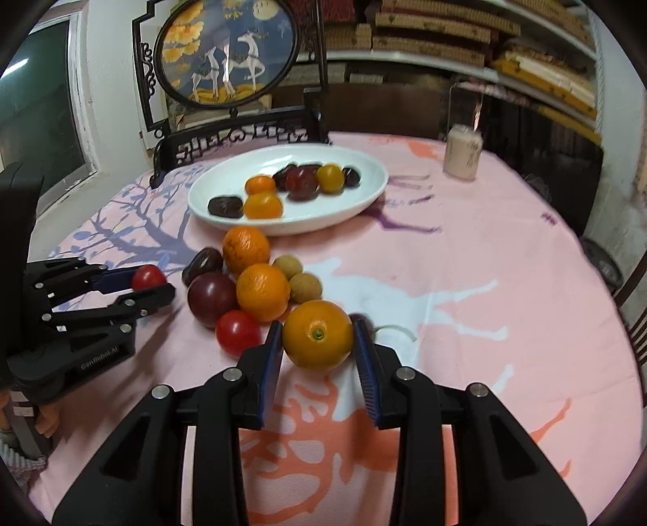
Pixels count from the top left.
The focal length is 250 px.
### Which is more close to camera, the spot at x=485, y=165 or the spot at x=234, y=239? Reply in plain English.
The spot at x=234, y=239, it seems.

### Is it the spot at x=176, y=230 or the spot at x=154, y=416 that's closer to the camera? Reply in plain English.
It looks like the spot at x=154, y=416 is nearer.

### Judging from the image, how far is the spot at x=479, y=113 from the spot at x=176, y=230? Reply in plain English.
It's about 118.1 cm.

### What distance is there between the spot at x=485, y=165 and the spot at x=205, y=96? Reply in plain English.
My estimate is 61.8 cm.

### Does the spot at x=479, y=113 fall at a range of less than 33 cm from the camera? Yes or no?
No

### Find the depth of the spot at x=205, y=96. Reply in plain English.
Estimated at 38.7 cm.

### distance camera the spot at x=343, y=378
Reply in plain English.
Somewhere near 13.9 cm.

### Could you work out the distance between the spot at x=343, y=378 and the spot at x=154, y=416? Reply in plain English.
Estimated: 11.2 cm.

